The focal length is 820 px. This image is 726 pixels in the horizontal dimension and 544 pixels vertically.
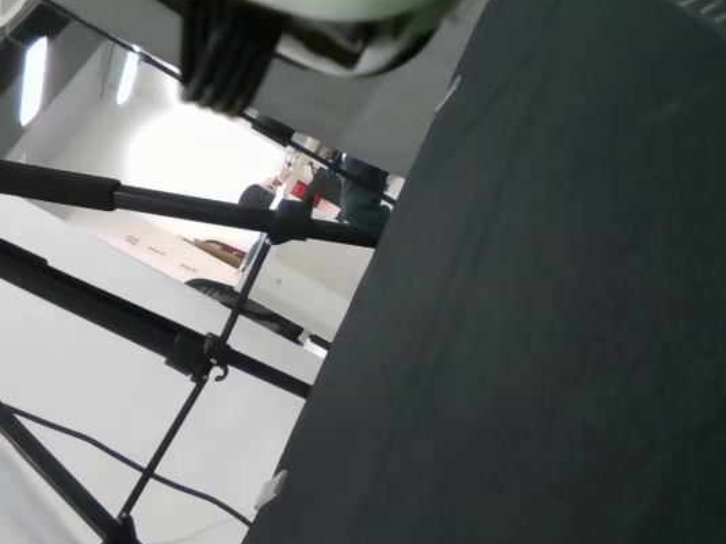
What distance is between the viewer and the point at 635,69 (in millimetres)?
330

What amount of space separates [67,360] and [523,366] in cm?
191.6

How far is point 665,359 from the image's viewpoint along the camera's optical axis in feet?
0.660

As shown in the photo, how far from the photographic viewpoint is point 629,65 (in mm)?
339

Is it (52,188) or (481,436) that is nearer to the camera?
(481,436)

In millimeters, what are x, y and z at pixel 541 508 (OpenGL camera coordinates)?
(47, -62, -219)

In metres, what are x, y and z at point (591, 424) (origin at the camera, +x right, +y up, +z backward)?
(0.059, -0.040, -0.217)

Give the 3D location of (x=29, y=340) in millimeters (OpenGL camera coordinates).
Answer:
(-801, -164, -2015)

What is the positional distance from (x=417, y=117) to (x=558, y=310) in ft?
5.543

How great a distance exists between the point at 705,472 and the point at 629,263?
0.091 m

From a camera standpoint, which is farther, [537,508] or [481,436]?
[481,436]

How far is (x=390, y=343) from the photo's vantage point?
46.8 centimetres

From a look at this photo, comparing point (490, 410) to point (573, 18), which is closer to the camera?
point (490, 410)

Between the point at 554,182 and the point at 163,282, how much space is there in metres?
2.457

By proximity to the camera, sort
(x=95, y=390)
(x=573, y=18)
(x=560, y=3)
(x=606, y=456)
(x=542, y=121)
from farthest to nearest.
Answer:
(x=95, y=390) > (x=560, y=3) > (x=573, y=18) > (x=542, y=121) > (x=606, y=456)

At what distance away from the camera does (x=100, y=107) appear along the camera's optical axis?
702.2 centimetres

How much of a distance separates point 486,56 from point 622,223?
454mm

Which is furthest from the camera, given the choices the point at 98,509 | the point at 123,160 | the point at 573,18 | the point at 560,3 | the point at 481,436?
the point at 123,160

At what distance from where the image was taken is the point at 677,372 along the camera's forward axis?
0.193 m

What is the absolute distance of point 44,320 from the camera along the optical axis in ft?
6.801

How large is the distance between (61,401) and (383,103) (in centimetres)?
101.8

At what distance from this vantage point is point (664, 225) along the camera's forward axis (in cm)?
23.7

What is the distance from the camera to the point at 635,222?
25.5cm
